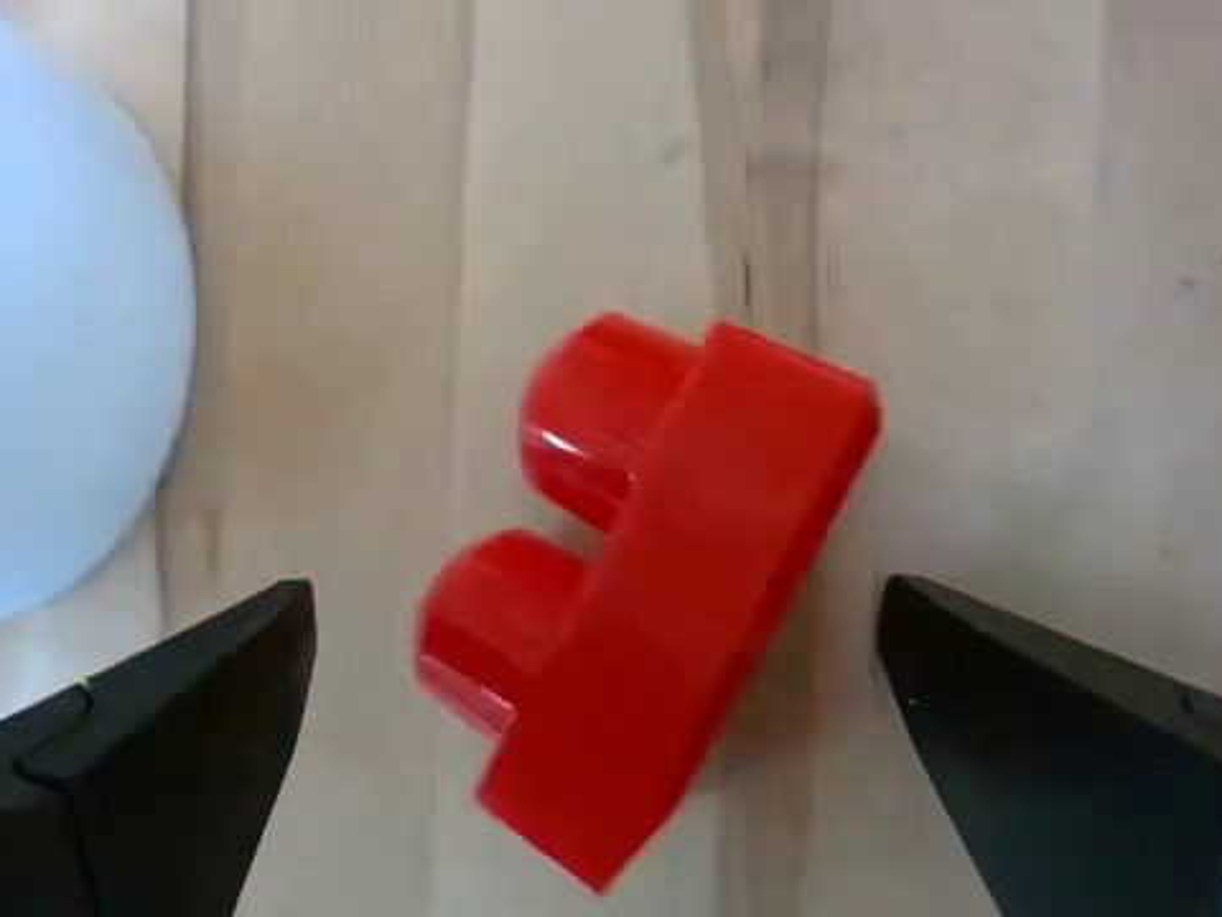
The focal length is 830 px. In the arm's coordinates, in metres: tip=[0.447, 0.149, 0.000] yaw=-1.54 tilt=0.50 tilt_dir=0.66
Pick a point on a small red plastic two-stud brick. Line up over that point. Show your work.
Small red plastic two-stud brick: pixel (693, 444)
Where the gripper would land: (605, 610)
Offset right in the image ≈ 0.014 m
Offset up in the image ≈ 0.021 m
Image right, in the arm's axes = (cos(yaw), sin(yaw)) = (cos(-1.54), sin(-1.54)) = (0.031, -1.000)
Image up, in the arm's axes = (-sin(yaw), cos(yaw)) = (1.000, 0.031)
Move = offset right × image right + offset up × image up = 0.014 × (0.031, -1.000) + 0.021 × (1.000, 0.031) = (0.021, -0.013) m
Target = tip + move = (0.447, 0.149) + (0.021, -0.013) = (0.468, 0.136) m
Length of the move = √(0.021² + (-0.013)²) = 0.025 m
Lined up to begin with (within 0.02 m)? 0.025 ≥ 0.02, so no
